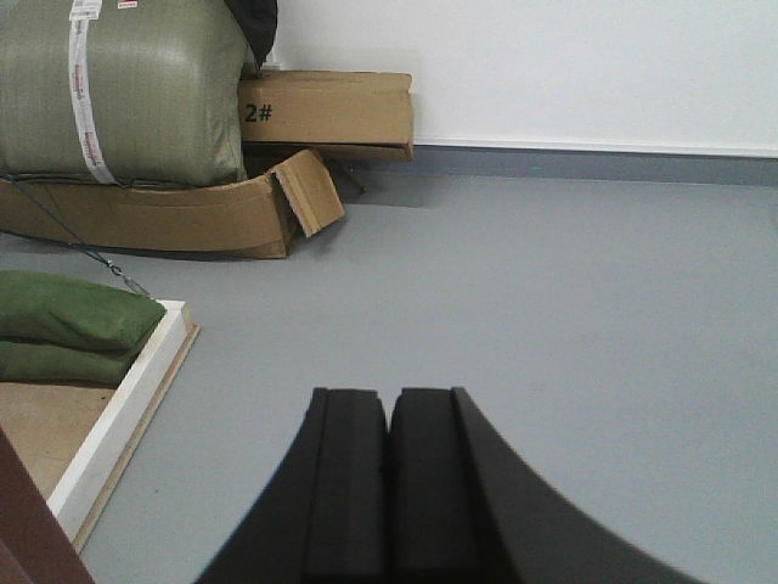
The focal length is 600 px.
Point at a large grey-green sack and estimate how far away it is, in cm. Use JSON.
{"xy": [163, 57], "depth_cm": 148.5}
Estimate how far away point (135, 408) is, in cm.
123.4
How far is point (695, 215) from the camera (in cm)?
189.3
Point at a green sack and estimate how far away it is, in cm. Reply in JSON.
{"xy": [74, 313], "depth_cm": 126.2}
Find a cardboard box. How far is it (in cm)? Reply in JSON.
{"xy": [342, 114], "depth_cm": 175.0}
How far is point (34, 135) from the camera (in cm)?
150.7
